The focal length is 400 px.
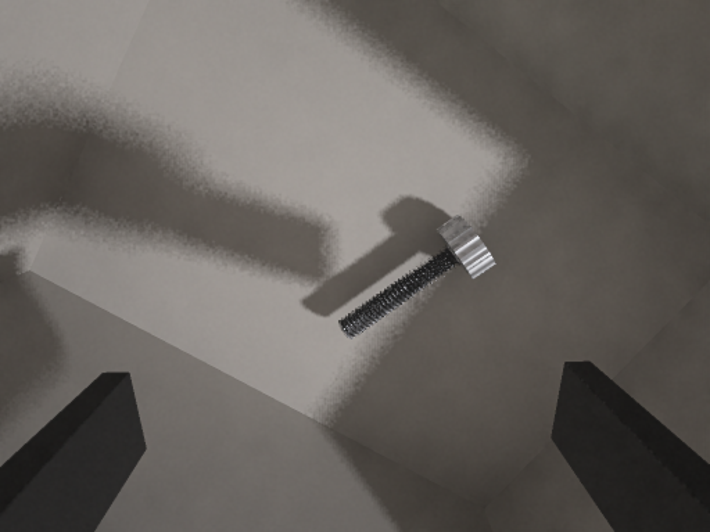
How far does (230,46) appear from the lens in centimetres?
11.2

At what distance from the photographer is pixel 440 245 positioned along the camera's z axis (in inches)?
5.19

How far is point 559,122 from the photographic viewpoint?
121 millimetres

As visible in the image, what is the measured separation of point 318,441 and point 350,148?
0.10m

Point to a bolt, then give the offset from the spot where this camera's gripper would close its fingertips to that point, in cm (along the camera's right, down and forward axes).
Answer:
(412, 283), offset (1.9, -2.6, 3.5)

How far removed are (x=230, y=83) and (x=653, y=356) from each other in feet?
0.55

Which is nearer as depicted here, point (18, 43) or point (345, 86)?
point (18, 43)

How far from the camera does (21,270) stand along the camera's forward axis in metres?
0.13

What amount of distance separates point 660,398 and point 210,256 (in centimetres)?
15.6

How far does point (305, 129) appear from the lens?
0.12 m

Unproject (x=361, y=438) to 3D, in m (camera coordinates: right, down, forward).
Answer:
(0.002, 0.068, 0.156)

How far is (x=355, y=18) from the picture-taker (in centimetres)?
11.1

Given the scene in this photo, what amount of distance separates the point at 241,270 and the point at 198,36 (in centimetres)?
7.0

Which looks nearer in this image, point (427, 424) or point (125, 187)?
point (125, 187)

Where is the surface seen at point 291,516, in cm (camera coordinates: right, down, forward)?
(-1.8, 7.1, 11.2)

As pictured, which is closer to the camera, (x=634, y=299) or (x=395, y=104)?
(x=395, y=104)

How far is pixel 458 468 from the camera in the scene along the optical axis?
6.36 inches

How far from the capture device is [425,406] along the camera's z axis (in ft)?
0.50

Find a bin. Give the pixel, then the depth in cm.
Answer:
(318,194), 12.6 cm
